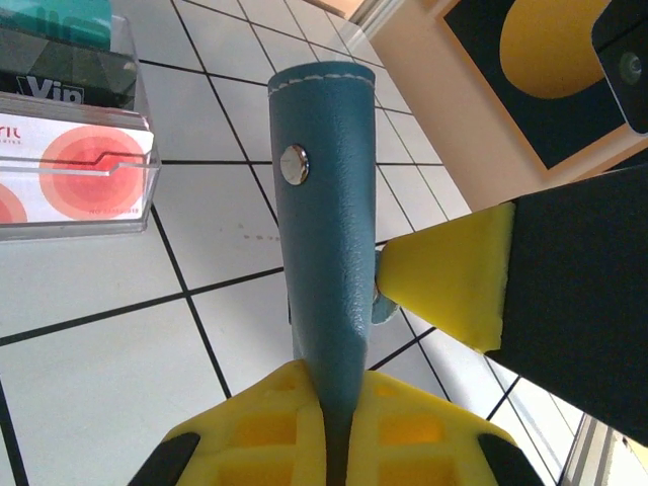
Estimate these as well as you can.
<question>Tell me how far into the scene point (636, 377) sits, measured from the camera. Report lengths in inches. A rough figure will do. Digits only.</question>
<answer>3</answer>
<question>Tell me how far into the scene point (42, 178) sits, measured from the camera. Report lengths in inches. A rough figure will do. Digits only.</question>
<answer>8</answer>
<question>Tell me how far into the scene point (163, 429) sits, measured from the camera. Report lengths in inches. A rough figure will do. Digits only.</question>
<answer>8</answer>
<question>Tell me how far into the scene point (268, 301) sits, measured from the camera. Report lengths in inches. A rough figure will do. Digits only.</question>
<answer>11</answer>
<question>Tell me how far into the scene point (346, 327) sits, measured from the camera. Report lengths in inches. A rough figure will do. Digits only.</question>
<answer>3</answer>
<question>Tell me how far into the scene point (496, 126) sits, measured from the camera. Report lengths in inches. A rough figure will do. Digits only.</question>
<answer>25</answer>
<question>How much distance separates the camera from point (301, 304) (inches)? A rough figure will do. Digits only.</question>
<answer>3</answer>
